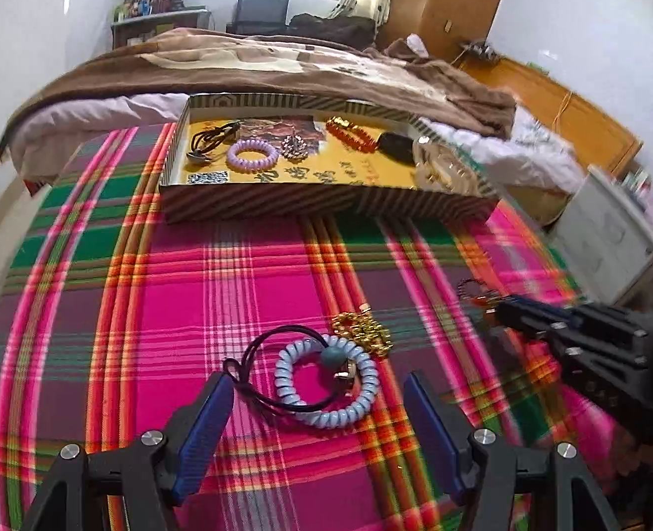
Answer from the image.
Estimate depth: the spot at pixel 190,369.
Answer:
0.142 m
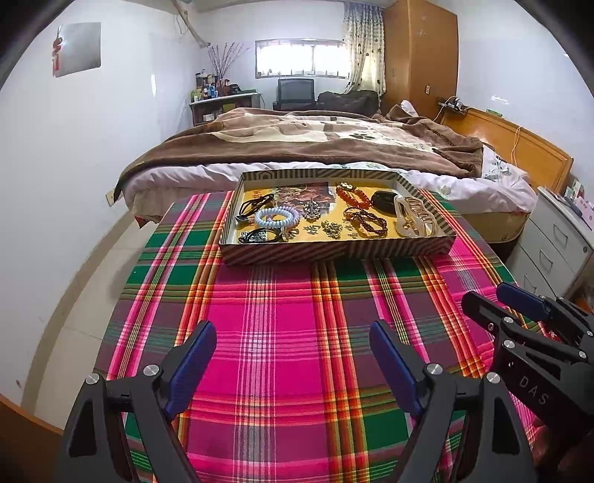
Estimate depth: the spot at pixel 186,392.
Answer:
0.073 m
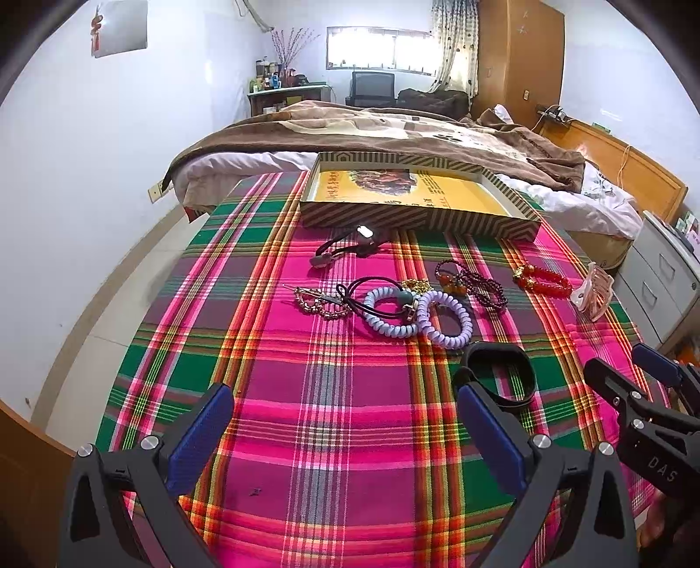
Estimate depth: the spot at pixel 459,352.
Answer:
0.193 m
